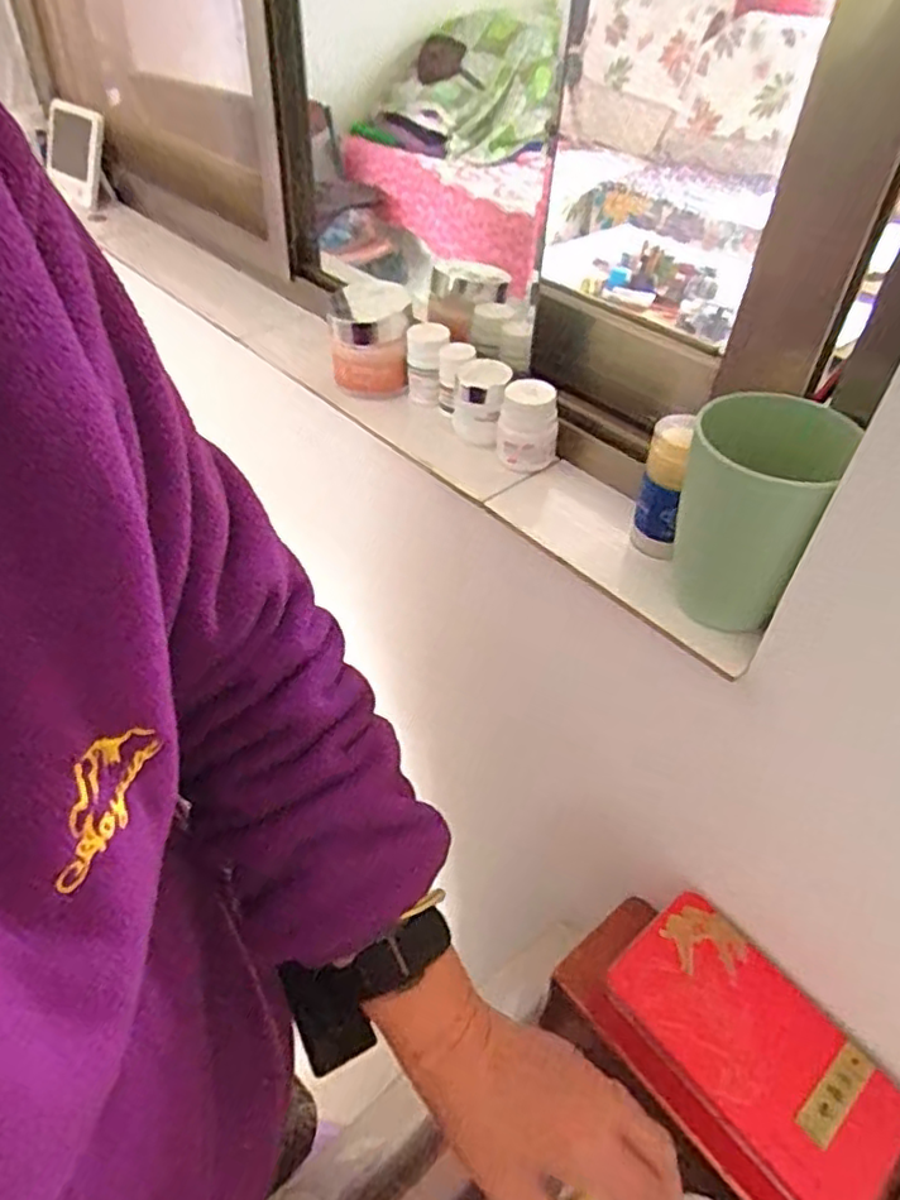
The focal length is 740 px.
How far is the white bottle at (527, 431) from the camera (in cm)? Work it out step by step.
Endpoints: (531, 378), (523, 473)
True size ~ 6.3 cm
Apparent size = sqrt((531 - 523)**2 + (473 - 378)**2) = 95 px
Distance = focal length * true size / apparent size = 740 * 6.3 / 95 = 49.1 cm
